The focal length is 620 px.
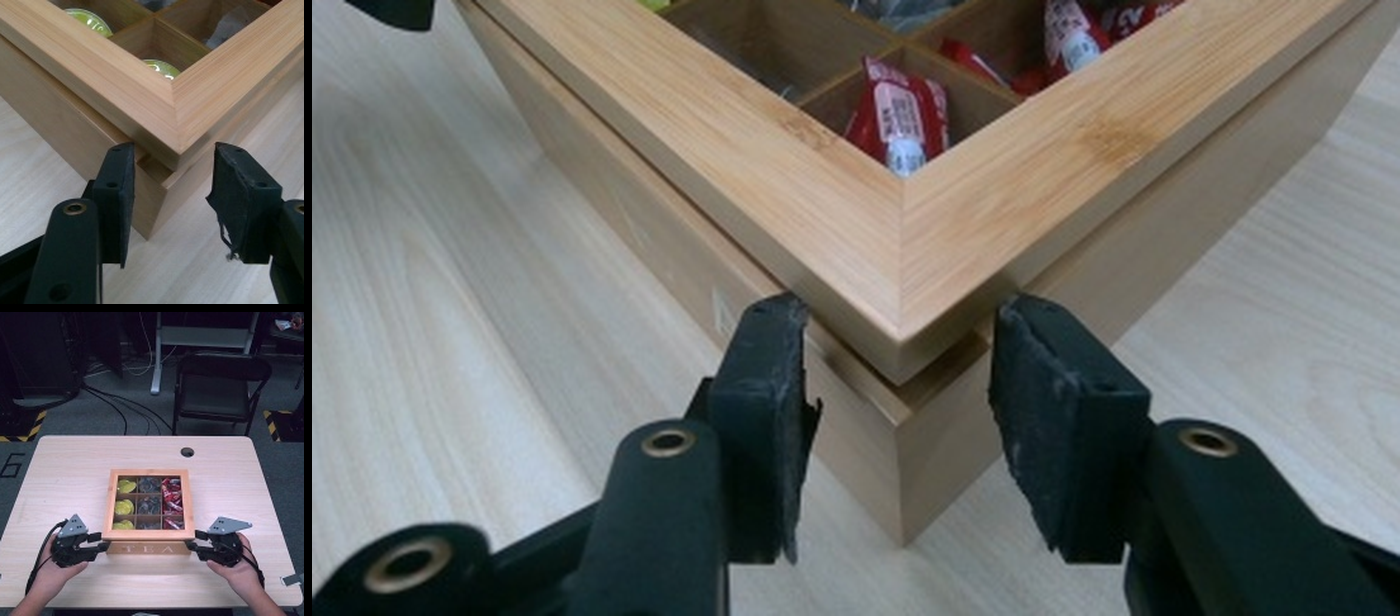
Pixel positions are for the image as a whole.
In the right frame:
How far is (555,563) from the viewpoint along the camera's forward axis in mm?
62

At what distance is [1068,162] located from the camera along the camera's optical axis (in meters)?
0.10

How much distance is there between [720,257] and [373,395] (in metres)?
0.17

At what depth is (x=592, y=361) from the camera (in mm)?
203

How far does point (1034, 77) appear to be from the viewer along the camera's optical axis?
0.20 meters

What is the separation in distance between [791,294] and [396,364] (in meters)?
0.19

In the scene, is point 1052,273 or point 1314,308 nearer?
point 1052,273

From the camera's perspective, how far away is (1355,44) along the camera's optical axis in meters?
0.18

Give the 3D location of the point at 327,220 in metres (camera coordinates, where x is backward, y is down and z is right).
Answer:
(-0.256, -0.037, -0.224)

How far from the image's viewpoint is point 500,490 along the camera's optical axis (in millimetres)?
179

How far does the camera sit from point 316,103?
1.016 feet

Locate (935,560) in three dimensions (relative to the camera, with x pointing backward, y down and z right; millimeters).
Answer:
(-159, 65, 20)

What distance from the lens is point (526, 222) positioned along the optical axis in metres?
0.24

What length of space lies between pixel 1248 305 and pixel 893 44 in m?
0.14

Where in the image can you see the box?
[670,243]

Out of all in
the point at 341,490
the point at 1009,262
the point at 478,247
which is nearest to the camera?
the point at 1009,262

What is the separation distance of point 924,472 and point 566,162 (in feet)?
0.62

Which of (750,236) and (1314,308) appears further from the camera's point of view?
(1314,308)
